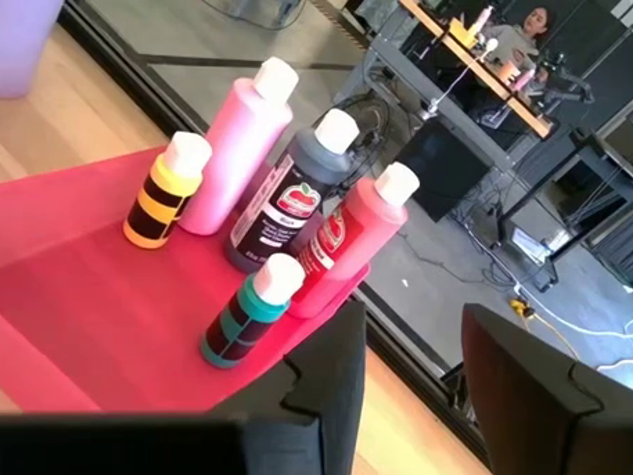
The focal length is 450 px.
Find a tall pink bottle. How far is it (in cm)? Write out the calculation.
Pixel: (254, 118)
Endpoints: (208, 131), (263, 160)
Apparent span = sqrt((263 - 208)^2 + (160 - 131)^2) = 62 px
True span ≈ 4.6 cm
Depth = focal length * true span / apparent span = 450 * 4.6 / 62 = 33.4 cm
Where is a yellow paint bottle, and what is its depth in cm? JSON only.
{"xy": [173, 180], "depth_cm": 31.8}
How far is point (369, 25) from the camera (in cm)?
473.6
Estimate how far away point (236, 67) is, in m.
2.693
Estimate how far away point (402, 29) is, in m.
3.092
